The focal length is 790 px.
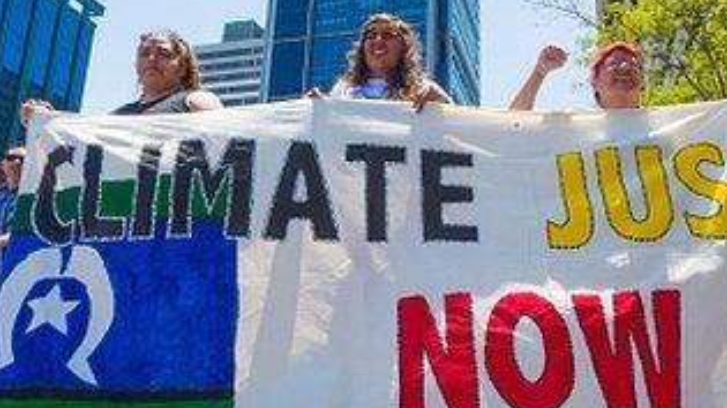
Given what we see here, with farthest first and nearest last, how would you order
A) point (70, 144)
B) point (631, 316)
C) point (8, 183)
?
point (8, 183), point (70, 144), point (631, 316)

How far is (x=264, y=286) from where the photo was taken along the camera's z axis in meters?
3.08

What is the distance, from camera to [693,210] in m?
3.06

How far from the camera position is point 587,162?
324cm

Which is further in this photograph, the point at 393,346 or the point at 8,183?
the point at 8,183

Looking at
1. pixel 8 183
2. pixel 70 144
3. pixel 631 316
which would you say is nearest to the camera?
pixel 631 316

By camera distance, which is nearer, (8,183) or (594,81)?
(594,81)

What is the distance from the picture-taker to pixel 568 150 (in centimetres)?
328

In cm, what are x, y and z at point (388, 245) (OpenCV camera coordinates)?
(11, 16, 311)

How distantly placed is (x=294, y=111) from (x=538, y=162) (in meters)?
1.06

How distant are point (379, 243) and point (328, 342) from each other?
1.43 ft

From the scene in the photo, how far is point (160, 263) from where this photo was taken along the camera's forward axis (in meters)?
3.13

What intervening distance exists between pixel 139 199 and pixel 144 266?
0.31 metres

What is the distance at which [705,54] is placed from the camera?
518 inches

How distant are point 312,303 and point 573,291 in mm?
999

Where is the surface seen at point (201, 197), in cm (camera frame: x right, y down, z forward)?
(-64, -3, 325)

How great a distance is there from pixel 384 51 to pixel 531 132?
844mm

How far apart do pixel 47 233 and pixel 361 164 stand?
1264 millimetres

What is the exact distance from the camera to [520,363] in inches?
112

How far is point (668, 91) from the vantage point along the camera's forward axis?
1441cm

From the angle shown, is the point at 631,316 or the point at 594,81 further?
the point at 594,81

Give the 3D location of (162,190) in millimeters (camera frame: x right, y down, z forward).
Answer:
(-799, -55, 3285)

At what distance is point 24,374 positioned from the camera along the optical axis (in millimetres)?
2998
